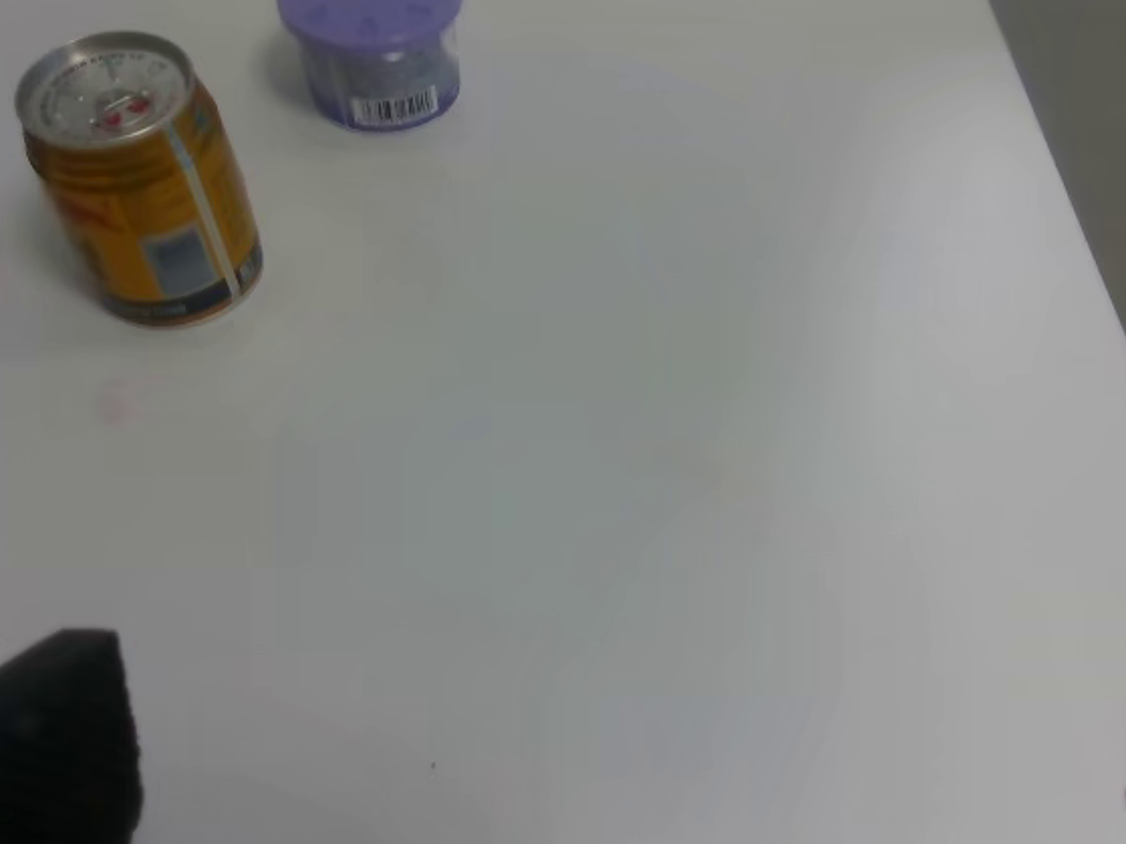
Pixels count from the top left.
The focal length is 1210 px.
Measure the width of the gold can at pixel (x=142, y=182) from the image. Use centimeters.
Maybe 6.5 centimeters.

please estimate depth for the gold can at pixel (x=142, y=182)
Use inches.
Around 16.3 inches.

